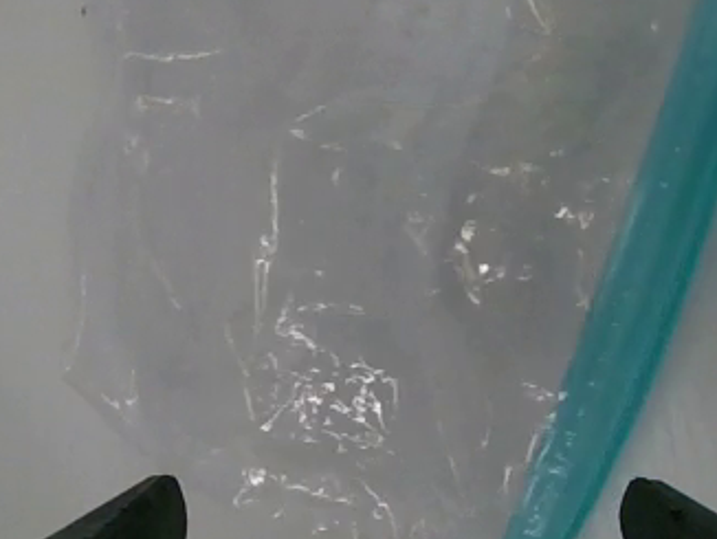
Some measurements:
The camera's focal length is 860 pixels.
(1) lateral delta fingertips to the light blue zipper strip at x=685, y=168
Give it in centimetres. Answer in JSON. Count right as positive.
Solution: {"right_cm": 6.7}
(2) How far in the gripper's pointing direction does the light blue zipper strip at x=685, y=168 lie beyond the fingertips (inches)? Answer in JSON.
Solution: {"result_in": 3.9}
